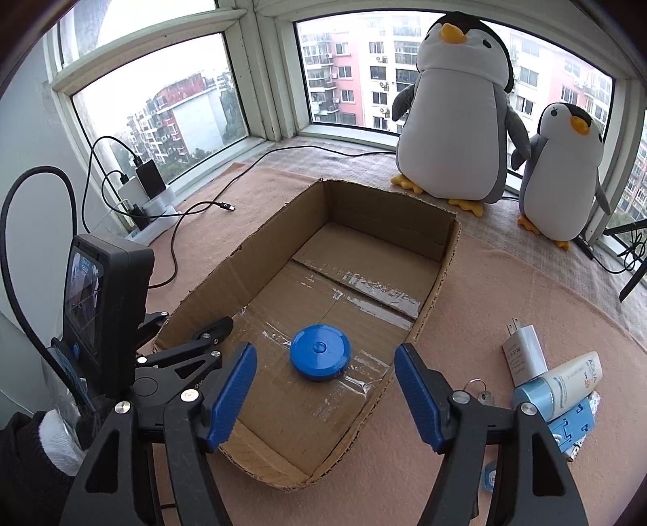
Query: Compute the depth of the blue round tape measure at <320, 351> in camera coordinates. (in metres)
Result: 0.195 metres
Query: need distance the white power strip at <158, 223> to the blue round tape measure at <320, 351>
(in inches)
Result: 14.3 inches
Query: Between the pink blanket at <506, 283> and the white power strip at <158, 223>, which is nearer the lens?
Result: The pink blanket
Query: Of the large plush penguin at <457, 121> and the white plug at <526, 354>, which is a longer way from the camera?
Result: The large plush penguin
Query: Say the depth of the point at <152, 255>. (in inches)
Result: 4.1 inches
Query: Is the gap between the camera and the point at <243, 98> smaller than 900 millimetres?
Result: Yes
